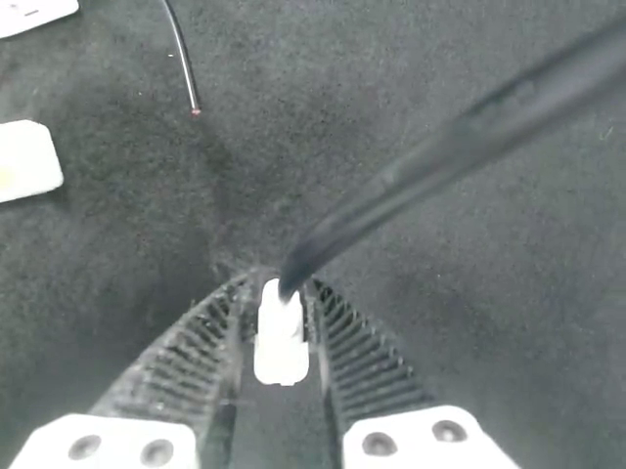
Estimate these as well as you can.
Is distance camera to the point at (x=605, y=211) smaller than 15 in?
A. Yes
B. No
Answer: A
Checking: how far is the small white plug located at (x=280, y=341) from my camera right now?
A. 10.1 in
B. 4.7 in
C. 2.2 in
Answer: B
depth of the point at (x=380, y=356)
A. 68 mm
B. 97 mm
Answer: B
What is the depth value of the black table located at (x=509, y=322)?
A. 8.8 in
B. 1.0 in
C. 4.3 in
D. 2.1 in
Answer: A
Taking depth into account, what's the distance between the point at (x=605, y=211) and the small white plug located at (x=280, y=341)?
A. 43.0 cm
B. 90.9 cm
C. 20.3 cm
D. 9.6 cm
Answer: C
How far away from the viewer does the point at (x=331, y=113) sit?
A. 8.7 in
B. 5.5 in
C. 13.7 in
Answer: A
